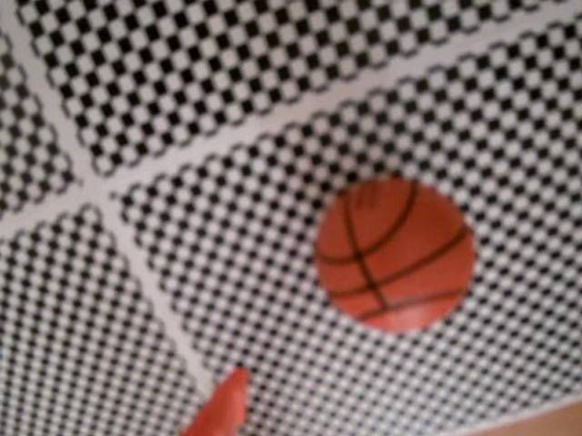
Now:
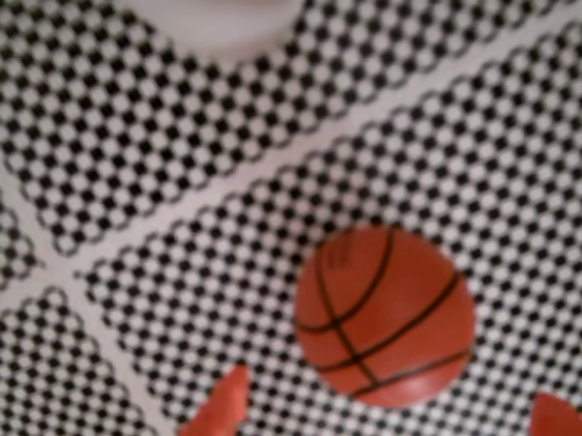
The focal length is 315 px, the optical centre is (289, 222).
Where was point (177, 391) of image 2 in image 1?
[197, 310]
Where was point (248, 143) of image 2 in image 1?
[287, 85]
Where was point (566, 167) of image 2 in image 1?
[578, 145]
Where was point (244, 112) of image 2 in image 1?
[287, 51]
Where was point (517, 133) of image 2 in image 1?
[541, 107]
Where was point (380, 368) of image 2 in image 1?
[392, 295]
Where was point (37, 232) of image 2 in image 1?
[76, 150]
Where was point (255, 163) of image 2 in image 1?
[292, 106]
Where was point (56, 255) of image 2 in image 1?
[94, 175]
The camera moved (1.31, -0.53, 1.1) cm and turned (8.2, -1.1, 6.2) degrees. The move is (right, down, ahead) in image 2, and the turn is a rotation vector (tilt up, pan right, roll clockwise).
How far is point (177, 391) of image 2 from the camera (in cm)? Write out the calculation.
Match in image 1: (197, 310)
Lens distortion: small
Corrected for the turn = (197, 310) rotated by (-8.2, 1.1, -6.2) degrees = (212, 370)
Shift in x = 212 - 177 = 35 px
Pixels from centre = 212 - 289 = -77 px
Depth = (focal length * move right - pixels from centre * move ahead) / shift = (315 * 1.31 - (-77) * 1.1) / 35 = (412.65 - (-84.7)) / 35 = 497.35 / 35 = 14.2 cm
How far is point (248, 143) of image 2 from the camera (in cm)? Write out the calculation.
Match in image 1: (287, 85)
Lens distortion: small
Corrected for the turn = (287, 85) rotated by (-8.2, 1.1, -6.2) degrees = (281, 136)
Shift in x = 281 - 248 = 33 px
Pixels from centre = 281 - 289 = -8 px
Depth = (focal length * move right - pixels from centre * move ahead) / shift = (315 * 1.31 - (-8) * 1.1) / 33 = (412.65 - (-8.8)) / 33 = 421.45 / 33 = 12.8 cm
